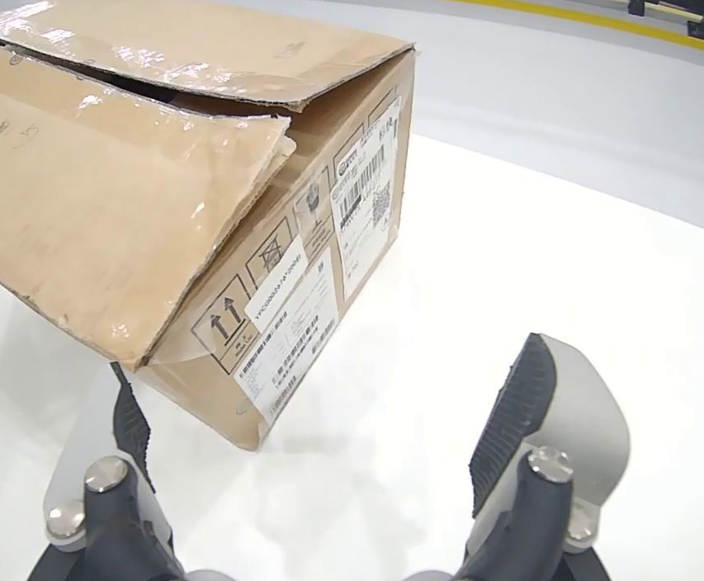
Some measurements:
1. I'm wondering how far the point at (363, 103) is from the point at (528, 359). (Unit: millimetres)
171 millimeters
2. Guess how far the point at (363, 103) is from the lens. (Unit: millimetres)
217 millimeters
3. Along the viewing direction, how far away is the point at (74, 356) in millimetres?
326 millimeters
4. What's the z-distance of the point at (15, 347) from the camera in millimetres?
334 millimeters
